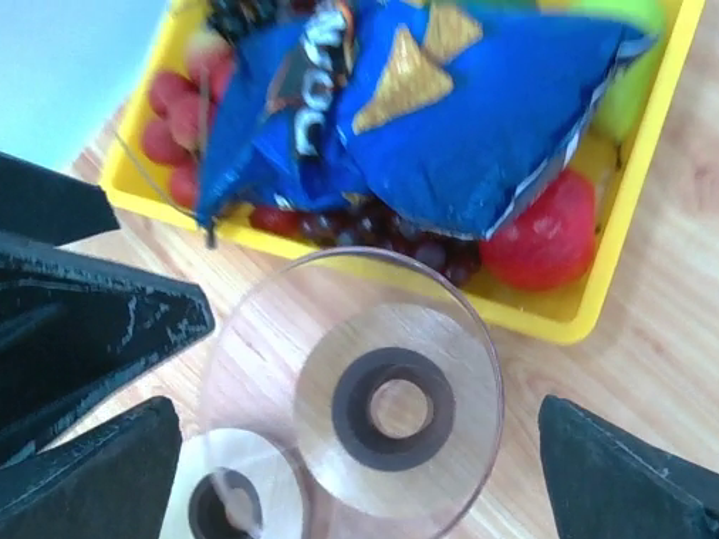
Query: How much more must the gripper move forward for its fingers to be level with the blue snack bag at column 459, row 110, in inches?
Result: Looks like 8.0 in.
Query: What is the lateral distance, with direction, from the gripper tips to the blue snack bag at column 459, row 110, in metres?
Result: 0.056 m to the right, roughly.
